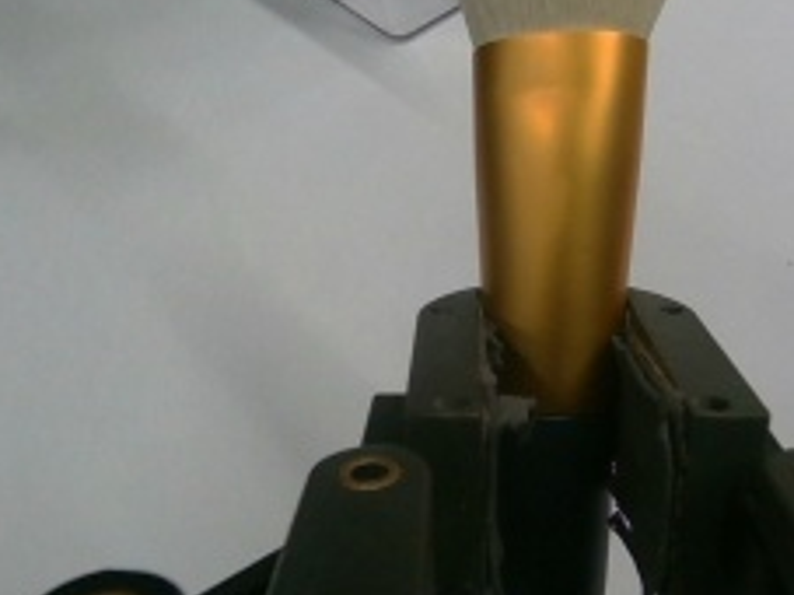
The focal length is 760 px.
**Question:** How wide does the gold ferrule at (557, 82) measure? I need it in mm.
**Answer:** Probably around 16 millimetres.

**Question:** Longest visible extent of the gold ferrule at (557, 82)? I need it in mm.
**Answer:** around 40 millimetres

